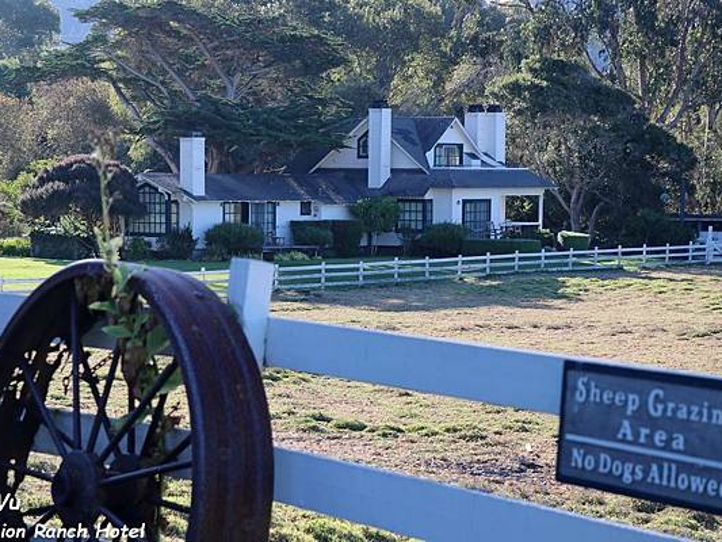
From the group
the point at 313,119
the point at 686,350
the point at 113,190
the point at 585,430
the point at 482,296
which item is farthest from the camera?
the point at 313,119

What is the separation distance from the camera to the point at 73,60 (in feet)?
179

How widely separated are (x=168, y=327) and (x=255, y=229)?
4496cm

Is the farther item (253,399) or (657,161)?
(657,161)

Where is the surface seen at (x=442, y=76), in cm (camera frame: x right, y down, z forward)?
(473, -1132, 7717)

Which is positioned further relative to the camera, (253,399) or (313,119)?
(313,119)

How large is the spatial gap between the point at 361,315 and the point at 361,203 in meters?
22.2

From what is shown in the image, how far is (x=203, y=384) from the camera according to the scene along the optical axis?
3668 millimetres

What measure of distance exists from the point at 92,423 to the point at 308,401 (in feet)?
33.0

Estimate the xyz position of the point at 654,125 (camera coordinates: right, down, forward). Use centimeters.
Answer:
(1264, -626, 5699)

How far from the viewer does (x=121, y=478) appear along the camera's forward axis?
4104 mm

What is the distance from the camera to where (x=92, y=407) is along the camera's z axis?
12243 millimetres

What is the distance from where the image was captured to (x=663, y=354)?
22.7 m

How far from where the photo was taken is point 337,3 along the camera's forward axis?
258ft

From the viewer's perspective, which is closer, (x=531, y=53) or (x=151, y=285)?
(x=151, y=285)

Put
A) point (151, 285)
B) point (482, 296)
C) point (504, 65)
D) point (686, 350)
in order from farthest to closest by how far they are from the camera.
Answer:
point (504, 65) > point (482, 296) > point (686, 350) > point (151, 285)

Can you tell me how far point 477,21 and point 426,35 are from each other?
675 centimetres

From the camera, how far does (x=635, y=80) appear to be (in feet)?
232

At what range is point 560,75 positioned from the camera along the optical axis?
57532 mm

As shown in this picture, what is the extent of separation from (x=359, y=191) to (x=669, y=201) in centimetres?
1560

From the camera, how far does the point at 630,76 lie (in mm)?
71511

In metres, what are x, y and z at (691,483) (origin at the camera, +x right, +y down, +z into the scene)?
(0.78, 0.50, 3.11)

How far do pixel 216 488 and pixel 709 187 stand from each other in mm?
64068
